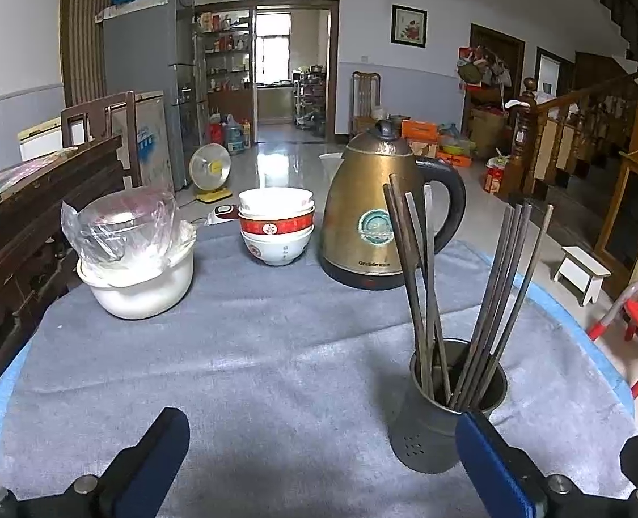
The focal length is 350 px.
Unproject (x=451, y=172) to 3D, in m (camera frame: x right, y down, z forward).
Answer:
(0.191, -0.132, 0.474)

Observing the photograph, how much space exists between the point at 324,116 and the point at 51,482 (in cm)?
487.1

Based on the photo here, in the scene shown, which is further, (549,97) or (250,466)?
(549,97)

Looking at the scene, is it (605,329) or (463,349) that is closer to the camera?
(463,349)

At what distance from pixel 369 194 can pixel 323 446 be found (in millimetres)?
313

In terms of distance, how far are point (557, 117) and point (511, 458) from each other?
3.435 m

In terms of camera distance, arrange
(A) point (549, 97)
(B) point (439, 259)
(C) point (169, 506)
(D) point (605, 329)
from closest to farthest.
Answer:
(C) point (169, 506) < (B) point (439, 259) < (D) point (605, 329) < (A) point (549, 97)

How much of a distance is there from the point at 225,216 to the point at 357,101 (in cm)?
313.8

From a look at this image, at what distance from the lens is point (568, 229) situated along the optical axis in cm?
217.8

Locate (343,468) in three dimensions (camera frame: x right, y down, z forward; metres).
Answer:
(0.022, 0.181, 0.263)

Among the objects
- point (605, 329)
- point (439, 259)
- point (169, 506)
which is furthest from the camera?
point (605, 329)

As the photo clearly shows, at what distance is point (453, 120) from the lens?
4.411 meters

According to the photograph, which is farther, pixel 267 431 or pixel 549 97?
pixel 549 97

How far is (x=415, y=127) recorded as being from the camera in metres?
3.908

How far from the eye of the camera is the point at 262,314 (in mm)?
450

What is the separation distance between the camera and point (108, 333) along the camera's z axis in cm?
40.5

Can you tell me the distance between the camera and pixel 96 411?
0.971 feet

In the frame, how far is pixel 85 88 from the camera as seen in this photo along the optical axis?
1.909m

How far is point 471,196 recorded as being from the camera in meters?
2.933

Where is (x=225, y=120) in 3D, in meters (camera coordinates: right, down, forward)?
(-1.097, -1.684, 3.848)

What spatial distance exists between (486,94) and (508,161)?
2.175m

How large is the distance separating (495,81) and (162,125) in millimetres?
4474

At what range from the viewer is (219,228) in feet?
2.234
